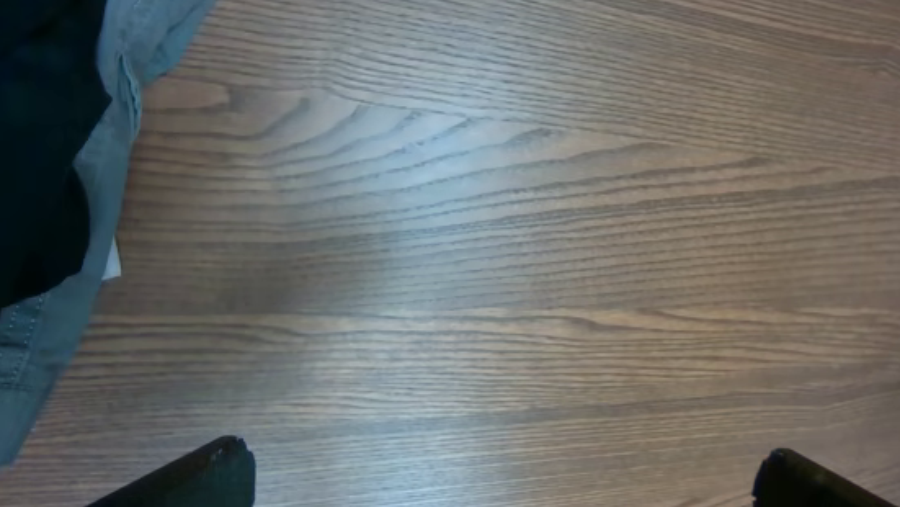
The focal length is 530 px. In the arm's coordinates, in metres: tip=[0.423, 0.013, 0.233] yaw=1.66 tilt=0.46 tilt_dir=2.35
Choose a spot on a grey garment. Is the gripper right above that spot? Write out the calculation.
Grey garment: at (128, 89)
Going straight down, the gripper lands at: (362, 272)
Gap right in the image ≈ -0.098 m
Gap up in the image ≈ 0.089 m
Image right, in the arm's axes = (cos(yaw), sin(yaw)) = (cos(1.66), sin(1.66)) = (-0.089, 0.996)
Image up, in the arm's axes = (-sin(yaw), cos(yaw)) = (-0.996, -0.089)
Move = gap right × image right + gap up × image up = -0.098 × (-0.089, 0.996) + 0.089 × (-0.996, -0.089) = (-0.080, -0.106) m
Goal = tip + move = (0.423, 0.013) + (-0.080, -0.106) = (0.343, -0.093) m
Distance to move = √((-0.080)² + (-0.106)²) = 0.133 m
Lined up (within 0.02 m)? 0.133 ≥ 0.02, so no
